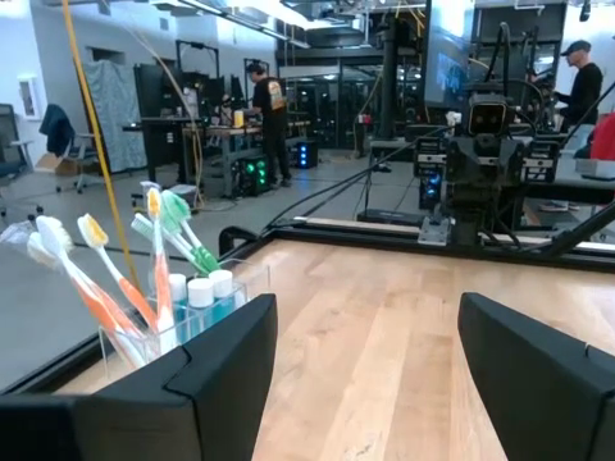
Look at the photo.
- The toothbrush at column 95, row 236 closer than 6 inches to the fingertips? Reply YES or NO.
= NO
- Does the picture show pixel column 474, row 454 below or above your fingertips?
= below
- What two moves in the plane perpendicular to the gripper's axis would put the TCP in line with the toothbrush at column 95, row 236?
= left 8.3 inches, down 2.6 inches
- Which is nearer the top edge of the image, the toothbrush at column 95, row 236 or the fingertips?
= the toothbrush at column 95, row 236
